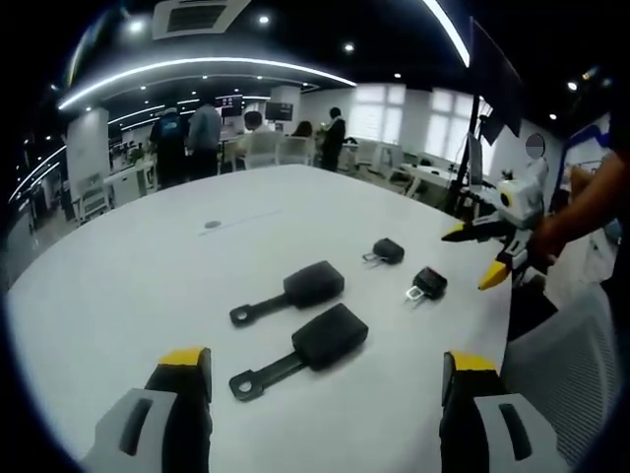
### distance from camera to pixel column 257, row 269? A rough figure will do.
about 32 cm

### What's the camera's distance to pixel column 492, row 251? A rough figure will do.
about 47 cm

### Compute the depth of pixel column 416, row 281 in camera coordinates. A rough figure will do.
about 32 cm

